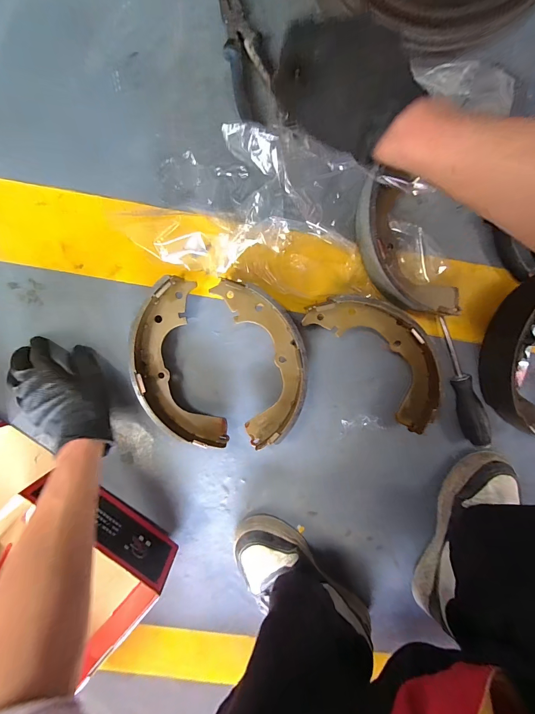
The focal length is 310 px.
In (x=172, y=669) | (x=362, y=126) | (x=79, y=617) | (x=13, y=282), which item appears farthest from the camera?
(x=172, y=669)

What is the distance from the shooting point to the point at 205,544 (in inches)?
20.28

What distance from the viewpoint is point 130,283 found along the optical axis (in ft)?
1.461

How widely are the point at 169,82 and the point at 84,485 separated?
0.500 m

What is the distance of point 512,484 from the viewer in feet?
1.468

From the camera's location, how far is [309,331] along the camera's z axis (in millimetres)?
444

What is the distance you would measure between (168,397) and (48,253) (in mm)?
257

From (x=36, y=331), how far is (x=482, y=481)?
0.678 meters

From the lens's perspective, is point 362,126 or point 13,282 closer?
point 362,126

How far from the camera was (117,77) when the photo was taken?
0.398 meters

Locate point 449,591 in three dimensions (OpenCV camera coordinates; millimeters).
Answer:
(250, 322, 430)

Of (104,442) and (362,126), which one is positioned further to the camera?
(104,442)

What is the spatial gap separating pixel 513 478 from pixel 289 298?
40.9cm

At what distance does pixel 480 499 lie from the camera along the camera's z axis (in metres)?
0.451

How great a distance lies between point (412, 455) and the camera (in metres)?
0.483

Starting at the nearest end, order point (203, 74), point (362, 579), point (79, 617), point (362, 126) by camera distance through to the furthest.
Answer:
point (362, 126)
point (79, 617)
point (203, 74)
point (362, 579)

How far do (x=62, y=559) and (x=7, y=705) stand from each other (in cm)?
9.0

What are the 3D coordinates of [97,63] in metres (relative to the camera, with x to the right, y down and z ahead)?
(-0.214, -0.369, 0.394)

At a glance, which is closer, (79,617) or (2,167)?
(79,617)

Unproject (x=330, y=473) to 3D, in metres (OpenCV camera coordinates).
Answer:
(0.097, 0.181, 0.487)

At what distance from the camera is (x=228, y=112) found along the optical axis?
40.3cm

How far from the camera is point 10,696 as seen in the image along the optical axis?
22.3 centimetres

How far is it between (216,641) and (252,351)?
596 mm
